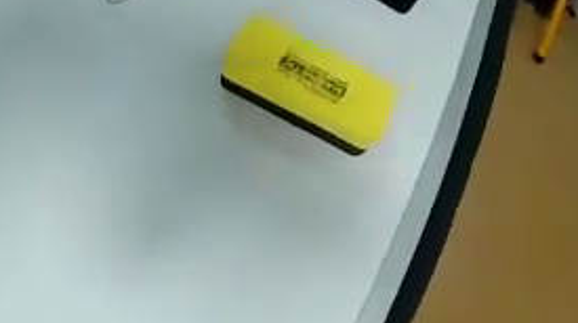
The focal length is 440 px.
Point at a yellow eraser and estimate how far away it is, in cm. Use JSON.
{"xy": [278, 70], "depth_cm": 26.8}
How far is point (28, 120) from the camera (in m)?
0.252
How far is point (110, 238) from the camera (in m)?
0.247
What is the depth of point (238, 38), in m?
0.269
